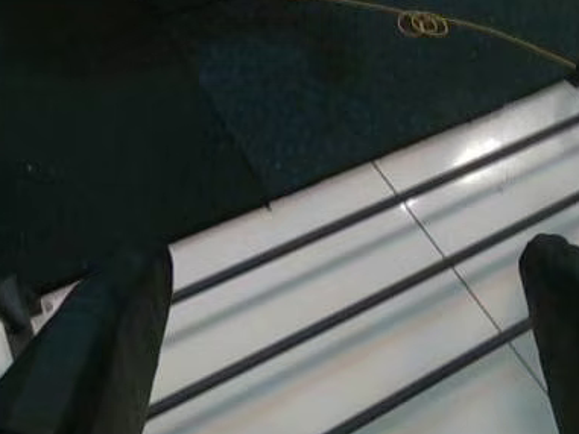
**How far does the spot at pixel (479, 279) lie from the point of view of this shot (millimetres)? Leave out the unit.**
789

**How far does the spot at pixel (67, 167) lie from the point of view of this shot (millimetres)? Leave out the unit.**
838

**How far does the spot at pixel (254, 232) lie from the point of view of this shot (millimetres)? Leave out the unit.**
812

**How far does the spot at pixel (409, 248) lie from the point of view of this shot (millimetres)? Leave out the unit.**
809

